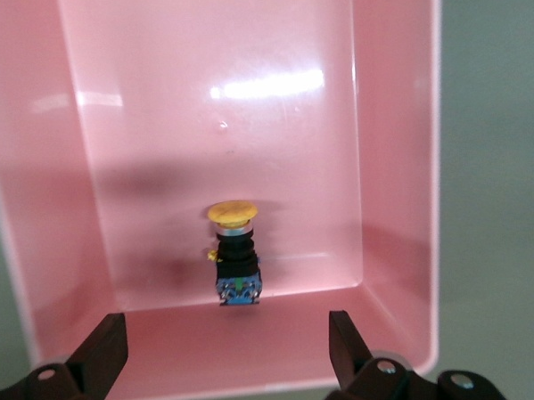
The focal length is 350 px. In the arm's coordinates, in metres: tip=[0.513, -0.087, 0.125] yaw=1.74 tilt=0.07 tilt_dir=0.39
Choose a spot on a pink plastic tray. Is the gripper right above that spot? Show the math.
Pink plastic tray: pixel (136, 102)
Where the gripper would land: (233, 247)
Gap right in the image ≈ -0.074 m
Gap up in the image ≈ 0.110 m
Image right, in the arm's axes = (cos(yaw), sin(yaw)) = (cos(1.74), sin(1.74)) = (-0.168, 0.986)
Image up, in the arm's axes = (-sin(yaw), cos(yaw)) = (-0.986, -0.168)
Move = gap right * image right + gap up * image up = -0.074 * (-0.168, 0.986) + 0.110 * (-0.986, -0.168) = (-0.096, -0.091) m
Goal = tip + move = (0.513, -0.087) + (-0.096, -0.091) = (0.417, -0.178) m
Length of the move = sqrt((-0.096)^2 + (-0.091)^2) = 0.132 m
Lined up (within 0.02 m)? 0.132 >= 0.02, so no
